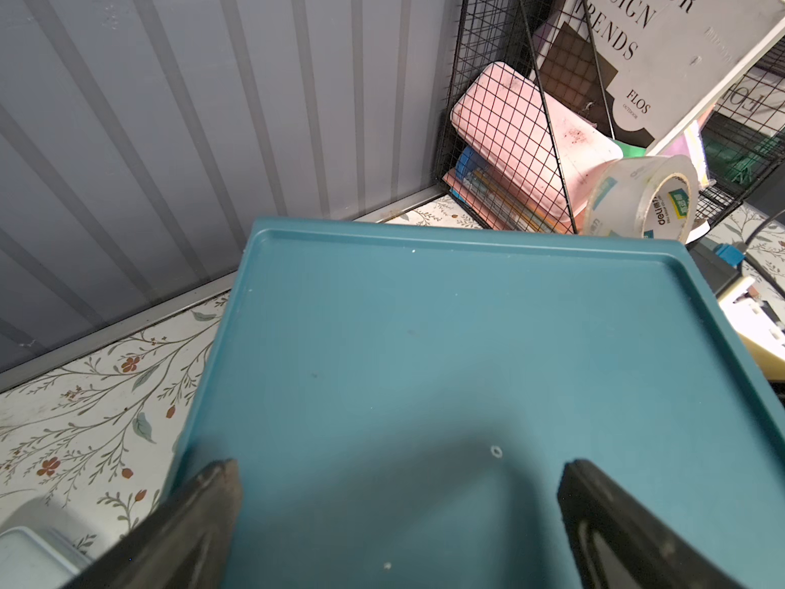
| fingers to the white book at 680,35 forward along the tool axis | 27.9 cm. |
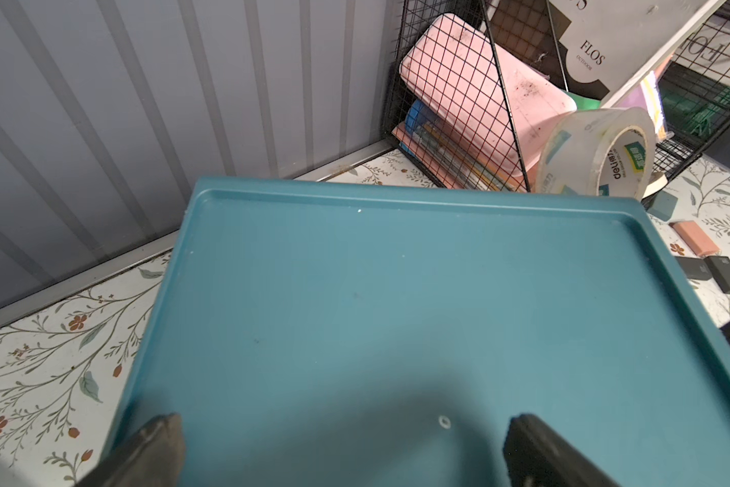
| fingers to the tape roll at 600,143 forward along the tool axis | 23.6 cm. |
